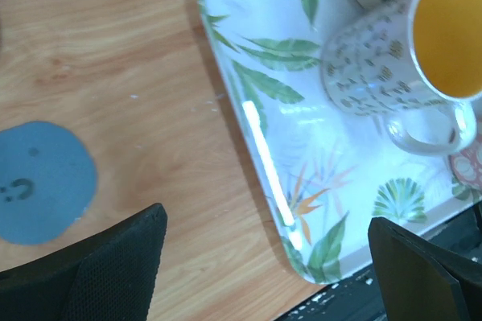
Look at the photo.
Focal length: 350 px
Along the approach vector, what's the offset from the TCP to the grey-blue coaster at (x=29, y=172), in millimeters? 80 millimeters
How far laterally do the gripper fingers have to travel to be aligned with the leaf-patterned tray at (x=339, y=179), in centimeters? 6.8 centimeters to the right
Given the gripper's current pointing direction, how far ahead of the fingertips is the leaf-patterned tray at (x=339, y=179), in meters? 0.140 meters
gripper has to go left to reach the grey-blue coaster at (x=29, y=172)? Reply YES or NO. YES
